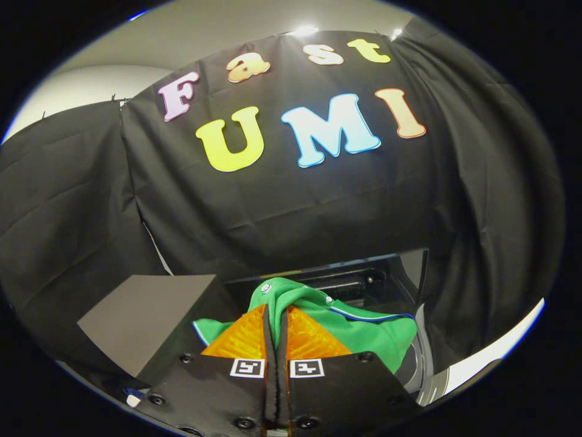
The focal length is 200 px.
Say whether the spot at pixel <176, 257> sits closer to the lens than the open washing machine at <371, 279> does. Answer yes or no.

No.

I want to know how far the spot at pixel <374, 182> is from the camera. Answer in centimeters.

77.2cm.

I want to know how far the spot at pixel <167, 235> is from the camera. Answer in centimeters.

90.8cm.

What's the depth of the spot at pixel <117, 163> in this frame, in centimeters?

72.4cm.

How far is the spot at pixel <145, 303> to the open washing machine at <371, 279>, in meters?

0.443m.

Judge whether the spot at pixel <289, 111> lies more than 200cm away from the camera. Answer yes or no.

No.

